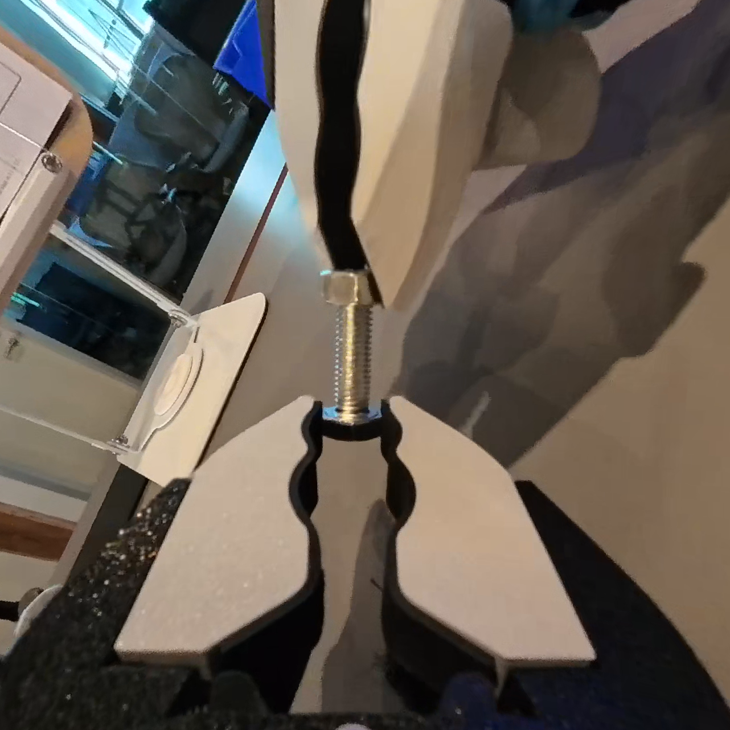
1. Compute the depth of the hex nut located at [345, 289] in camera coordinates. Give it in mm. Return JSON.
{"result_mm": 115}
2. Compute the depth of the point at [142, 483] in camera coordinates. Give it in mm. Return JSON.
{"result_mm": 381}
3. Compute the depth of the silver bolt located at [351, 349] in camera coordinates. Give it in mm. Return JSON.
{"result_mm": 118}
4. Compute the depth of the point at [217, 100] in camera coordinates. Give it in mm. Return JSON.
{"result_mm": 3378}
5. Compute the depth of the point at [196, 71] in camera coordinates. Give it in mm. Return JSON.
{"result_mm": 3424}
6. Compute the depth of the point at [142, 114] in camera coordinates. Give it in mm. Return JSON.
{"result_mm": 3457}
